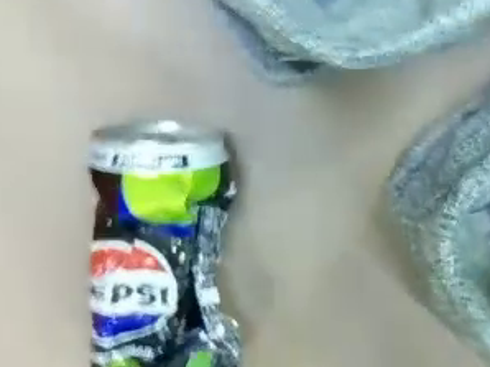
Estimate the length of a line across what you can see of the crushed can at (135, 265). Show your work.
Actual size ≈ 5.3 cm
Edge pixels: (89, 266), (217, 264)
Size in the image = √((217 - 89)² + (266 - 264)²) = 128 px
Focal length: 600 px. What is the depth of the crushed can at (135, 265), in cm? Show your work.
Distance = focal length × actual size / size in the image = 600 × 5.3 / 128 = 24.8 cm
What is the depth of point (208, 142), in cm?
22.0
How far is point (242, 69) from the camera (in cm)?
25.2
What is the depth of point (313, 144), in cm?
25.9
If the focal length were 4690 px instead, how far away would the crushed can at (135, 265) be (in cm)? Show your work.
Distance = focal length × actual size / size in the image = 4690 × 5.3 / 128 = 194.2 cm
